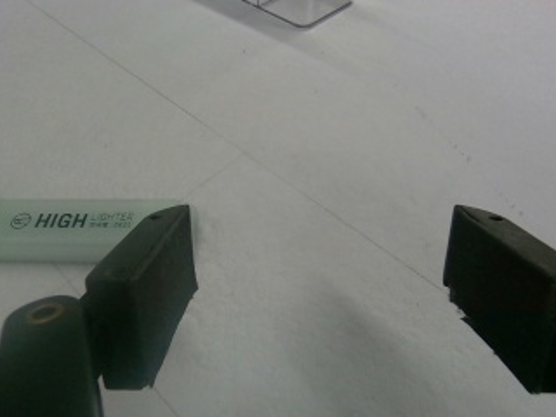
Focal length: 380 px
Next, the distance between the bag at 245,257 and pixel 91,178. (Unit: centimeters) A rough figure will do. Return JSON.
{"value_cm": null}
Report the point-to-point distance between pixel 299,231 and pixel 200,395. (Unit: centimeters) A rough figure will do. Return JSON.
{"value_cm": 7}
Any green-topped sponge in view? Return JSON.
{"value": false}
